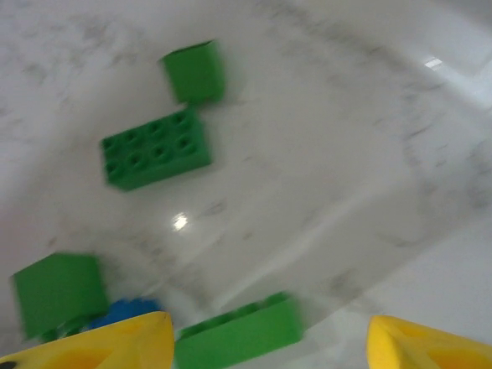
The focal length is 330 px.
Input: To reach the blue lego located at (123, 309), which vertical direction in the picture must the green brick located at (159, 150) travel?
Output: Down.
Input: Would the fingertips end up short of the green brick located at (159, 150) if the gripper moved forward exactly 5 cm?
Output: Yes.
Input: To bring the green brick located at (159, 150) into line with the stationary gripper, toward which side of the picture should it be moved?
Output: Right.
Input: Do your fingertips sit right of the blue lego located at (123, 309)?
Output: Yes.
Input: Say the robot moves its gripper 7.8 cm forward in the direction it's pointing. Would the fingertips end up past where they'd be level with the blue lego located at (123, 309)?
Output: Yes.
